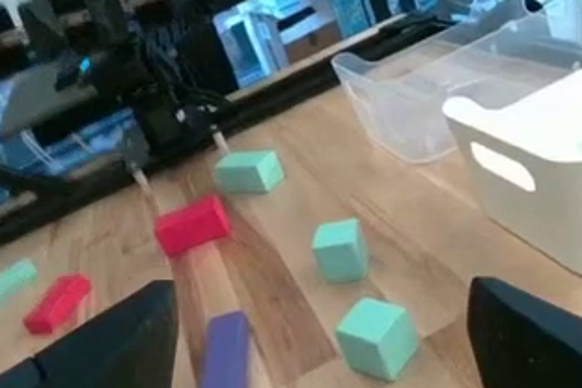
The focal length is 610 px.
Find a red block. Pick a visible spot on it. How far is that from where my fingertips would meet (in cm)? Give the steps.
Where the fingertips would meet: pixel (332, 303), depth ≈ 10.9 cm
Red block: pixel (196, 224), depth ≈ 53.4 cm
Ahead = object depth − fingertip depth = 53.4 − 10.9 = 42.5 cm
Right of the fingertips ≈ -7.8 cm
Down from the fingertips ≈ 0.3 cm
Total distance = √(ahead² + right² + down²) = √(42.5² + (-7.8)² + 0.3²) = 43.2 cm
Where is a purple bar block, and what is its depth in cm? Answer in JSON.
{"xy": [226, 355], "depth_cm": 37.5}
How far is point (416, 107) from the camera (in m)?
0.484
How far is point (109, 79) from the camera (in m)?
0.656
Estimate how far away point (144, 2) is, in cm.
61.1
